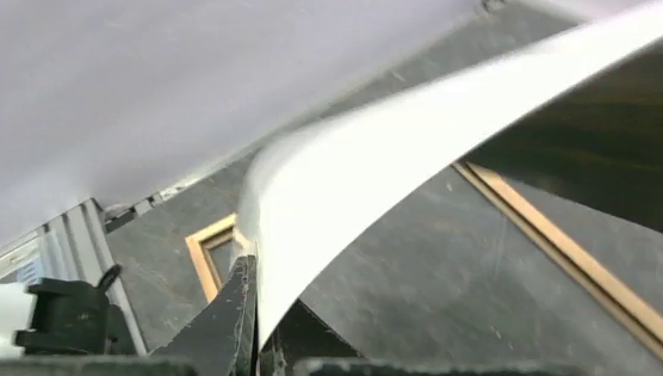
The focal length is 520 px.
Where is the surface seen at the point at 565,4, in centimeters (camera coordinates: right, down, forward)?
(33.3, -26.3, 79.9)

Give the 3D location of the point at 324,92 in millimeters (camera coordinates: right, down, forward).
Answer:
(-12, -141, 774)

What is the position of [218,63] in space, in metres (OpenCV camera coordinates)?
(-0.157, -0.172, 0.706)

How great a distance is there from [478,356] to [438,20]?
0.587m

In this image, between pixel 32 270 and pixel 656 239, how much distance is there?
70.3cm

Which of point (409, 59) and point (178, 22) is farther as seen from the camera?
point (409, 59)

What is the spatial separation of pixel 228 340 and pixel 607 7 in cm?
82.4

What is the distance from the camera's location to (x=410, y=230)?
570 mm

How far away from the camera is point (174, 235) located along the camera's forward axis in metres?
0.629

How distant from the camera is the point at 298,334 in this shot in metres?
0.086

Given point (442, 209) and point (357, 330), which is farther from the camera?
point (442, 209)

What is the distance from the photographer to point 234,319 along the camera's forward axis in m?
0.092

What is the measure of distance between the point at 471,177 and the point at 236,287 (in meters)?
0.520

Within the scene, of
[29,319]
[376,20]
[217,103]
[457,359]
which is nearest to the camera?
[29,319]

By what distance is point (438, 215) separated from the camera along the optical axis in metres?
0.578

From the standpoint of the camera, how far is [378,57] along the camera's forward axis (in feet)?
2.671

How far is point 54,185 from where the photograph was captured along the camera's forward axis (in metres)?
0.671

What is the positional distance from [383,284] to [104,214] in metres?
0.413

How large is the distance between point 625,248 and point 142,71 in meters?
0.575

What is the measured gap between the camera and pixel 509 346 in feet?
1.525

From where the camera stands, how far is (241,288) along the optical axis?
11.1cm

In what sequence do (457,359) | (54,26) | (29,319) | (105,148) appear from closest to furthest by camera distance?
(29,319)
(457,359)
(54,26)
(105,148)

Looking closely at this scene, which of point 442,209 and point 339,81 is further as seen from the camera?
point 339,81
